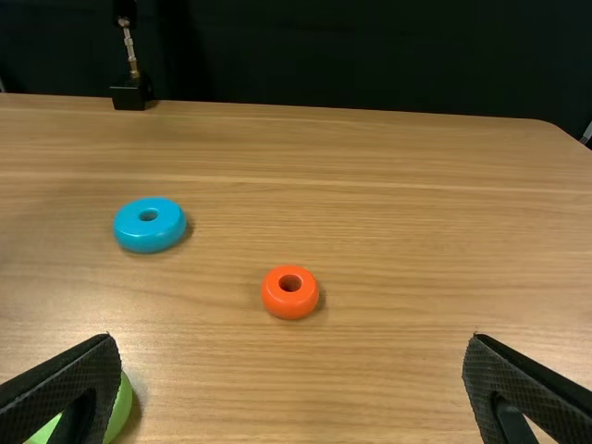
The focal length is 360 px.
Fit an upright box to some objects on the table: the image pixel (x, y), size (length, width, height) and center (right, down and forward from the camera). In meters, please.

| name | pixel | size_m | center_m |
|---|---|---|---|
| orange ring | [291, 292] | [0.041, 0.037, 0.022] | [-0.005, 0.056, 0.270] |

